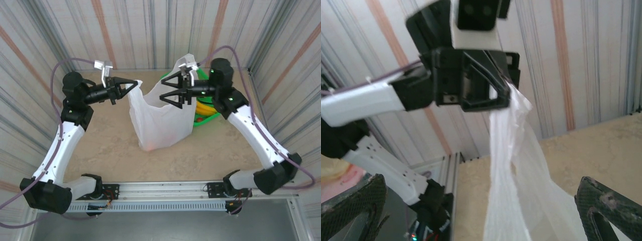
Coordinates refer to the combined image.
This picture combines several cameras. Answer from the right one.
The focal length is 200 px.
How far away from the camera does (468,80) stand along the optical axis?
0.206 metres

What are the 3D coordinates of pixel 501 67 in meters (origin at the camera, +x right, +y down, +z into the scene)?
(0.020, -0.047, 0.182)

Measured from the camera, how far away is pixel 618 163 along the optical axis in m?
0.567

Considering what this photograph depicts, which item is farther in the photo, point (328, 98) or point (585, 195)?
point (328, 98)

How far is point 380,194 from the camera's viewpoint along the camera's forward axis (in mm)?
89

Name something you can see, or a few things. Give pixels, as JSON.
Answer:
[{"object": "stretched handle strip", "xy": [503, 163]}]

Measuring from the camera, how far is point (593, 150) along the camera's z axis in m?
0.636

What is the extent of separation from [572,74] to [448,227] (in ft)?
2.130

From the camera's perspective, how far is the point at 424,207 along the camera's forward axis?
0.495 meters

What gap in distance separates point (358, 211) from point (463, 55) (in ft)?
0.532

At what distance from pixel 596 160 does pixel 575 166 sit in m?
0.063

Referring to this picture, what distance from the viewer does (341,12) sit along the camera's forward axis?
585 millimetres

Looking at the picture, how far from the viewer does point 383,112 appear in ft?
1.175

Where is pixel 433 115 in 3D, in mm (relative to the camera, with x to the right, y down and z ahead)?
(-182, -14, 772)

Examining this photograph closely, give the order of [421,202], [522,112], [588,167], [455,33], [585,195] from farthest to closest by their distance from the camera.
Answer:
[588,167]
[421,202]
[455,33]
[522,112]
[585,195]

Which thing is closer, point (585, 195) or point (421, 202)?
point (585, 195)

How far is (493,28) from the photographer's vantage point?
8.07 inches

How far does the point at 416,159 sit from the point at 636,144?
0.815m
